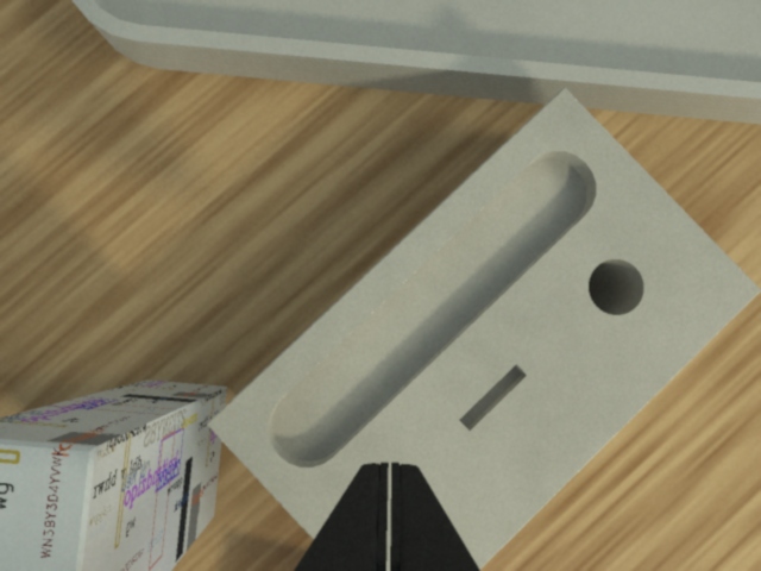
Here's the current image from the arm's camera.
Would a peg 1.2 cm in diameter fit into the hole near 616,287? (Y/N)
Y

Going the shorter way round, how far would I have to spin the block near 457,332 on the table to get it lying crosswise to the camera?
43°

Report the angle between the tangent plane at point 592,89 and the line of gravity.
0°

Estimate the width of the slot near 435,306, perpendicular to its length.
2.2 cm

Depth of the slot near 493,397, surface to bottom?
0.5 cm

